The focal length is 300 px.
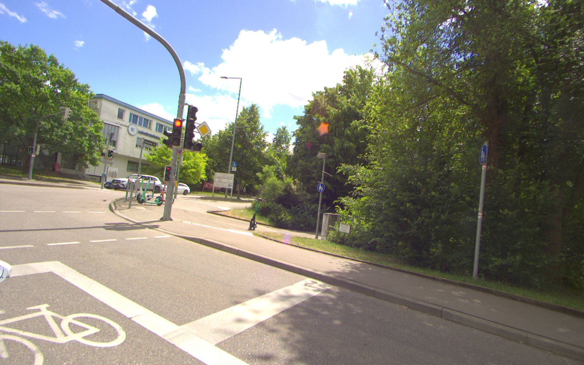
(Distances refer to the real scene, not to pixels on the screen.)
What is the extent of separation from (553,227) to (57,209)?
14327 millimetres

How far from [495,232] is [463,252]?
2.94 feet

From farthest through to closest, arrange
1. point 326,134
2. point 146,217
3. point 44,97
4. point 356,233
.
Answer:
1. point 44,97
2. point 326,134
3. point 356,233
4. point 146,217

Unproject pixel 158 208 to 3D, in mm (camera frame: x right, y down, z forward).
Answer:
(-5710, 719, 12687)

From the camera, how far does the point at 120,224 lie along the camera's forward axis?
8.16m

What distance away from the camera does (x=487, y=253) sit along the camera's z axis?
24.8 ft

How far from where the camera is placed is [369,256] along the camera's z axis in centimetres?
901

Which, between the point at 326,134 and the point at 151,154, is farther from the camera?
the point at 151,154

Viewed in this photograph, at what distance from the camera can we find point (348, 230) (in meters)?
12.2

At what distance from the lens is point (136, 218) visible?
30.5ft

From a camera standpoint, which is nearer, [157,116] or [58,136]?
[58,136]

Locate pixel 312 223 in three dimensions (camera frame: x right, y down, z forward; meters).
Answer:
(1.33, 2.19, 20.58)

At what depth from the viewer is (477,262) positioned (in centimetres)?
631

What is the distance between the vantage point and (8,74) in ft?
87.0

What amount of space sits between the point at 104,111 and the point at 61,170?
9801 millimetres

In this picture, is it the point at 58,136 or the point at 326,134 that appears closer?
the point at 326,134

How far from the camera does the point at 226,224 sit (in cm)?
1203

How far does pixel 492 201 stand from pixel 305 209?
50.1 ft

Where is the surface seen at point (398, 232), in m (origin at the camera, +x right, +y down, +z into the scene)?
(2.82, 1.07, 8.05)

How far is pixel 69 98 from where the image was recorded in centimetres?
2922

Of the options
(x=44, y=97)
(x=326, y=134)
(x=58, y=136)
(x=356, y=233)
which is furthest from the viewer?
(x=58, y=136)

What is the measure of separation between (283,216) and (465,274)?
40.6 ft

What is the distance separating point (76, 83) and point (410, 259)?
1359 inches
